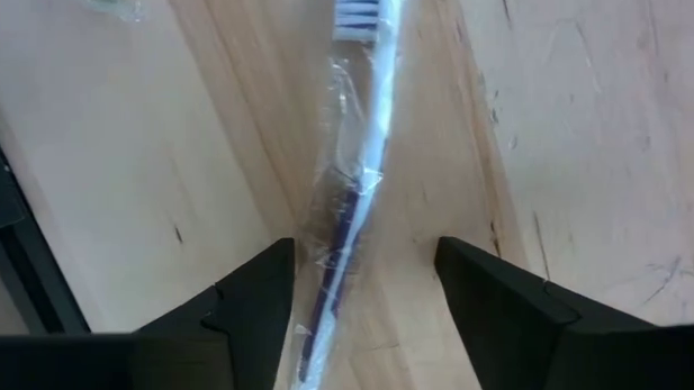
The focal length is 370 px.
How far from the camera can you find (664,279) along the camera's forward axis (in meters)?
0.113

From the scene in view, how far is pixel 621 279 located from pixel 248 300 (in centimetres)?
11.2

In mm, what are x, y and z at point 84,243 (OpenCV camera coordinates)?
(-78, 14, 107)

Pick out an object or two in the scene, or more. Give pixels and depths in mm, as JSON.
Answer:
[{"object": "wrapped brush", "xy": [354, 173], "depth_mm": 102}]

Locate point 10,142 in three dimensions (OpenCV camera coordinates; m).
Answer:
(-0.095, -0.015, 0.100)

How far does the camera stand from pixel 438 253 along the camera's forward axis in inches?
4.37

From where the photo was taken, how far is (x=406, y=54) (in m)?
0.094

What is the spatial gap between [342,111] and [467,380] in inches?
3.72

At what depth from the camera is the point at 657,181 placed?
0.342ft

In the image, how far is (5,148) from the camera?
10.0 centimetres

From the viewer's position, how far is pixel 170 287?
0.363ft

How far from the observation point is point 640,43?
9.4 cm

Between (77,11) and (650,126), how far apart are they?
0.156m

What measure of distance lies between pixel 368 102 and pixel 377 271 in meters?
0.049

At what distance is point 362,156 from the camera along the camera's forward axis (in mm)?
100
